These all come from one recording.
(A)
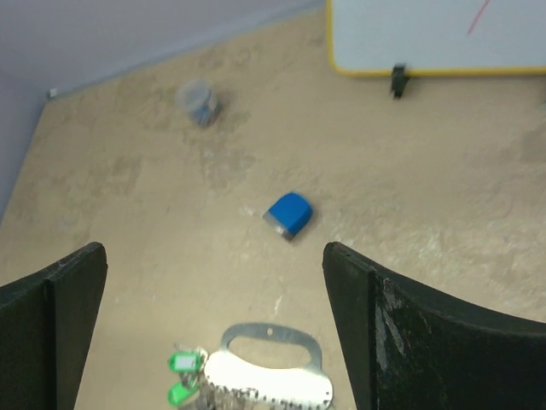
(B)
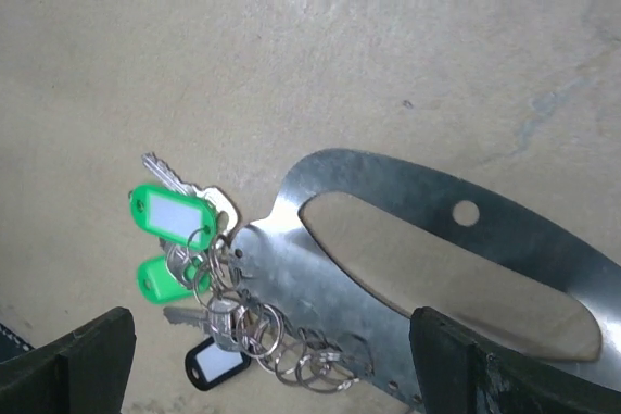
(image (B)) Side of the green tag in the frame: left.
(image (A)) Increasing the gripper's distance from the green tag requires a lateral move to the right.
